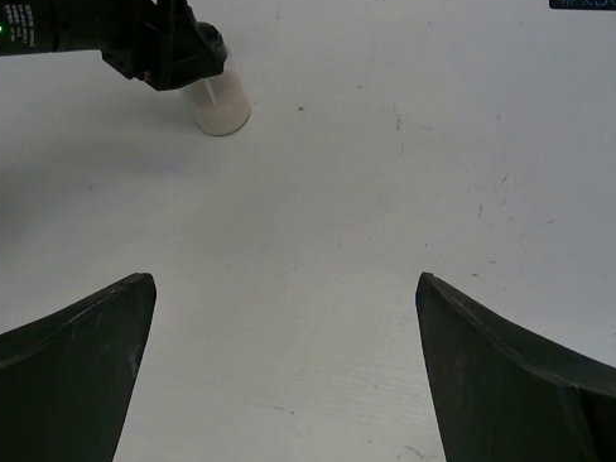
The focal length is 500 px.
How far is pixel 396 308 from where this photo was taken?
1.462ft

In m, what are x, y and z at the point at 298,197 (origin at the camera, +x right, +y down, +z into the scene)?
(-0.010, -0.035, 0.513)

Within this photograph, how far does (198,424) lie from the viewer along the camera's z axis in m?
0.419

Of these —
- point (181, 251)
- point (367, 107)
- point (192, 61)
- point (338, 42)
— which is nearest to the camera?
point (192, 61)

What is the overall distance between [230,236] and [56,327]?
0.404 metres

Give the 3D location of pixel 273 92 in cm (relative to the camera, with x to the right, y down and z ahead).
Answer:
(-4.1, -16.3, 58.5)

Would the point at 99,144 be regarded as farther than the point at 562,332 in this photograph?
Yes

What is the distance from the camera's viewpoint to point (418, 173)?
0.508 metres

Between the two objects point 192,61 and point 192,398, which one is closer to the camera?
point 192,398

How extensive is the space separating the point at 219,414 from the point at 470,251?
10.59 inches

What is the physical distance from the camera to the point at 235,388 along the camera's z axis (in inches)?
16.93

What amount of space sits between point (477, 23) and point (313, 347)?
438 millimetres

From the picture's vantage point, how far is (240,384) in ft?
1.413

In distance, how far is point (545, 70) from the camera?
551mm

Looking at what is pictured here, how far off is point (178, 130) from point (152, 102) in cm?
6.2

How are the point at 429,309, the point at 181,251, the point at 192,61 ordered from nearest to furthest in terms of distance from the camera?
1. the point at 429,309
2. the point at 192,61
3. the point at 181,251

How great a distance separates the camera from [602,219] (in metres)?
0.460

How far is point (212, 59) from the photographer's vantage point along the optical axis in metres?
0.477

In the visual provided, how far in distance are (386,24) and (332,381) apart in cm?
43.9

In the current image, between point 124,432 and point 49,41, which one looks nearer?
point 49,41

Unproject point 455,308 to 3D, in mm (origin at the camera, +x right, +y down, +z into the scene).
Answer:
(34, 18, 115)

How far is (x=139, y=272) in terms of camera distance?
495 millimetres

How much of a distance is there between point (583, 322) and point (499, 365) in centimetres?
39.0
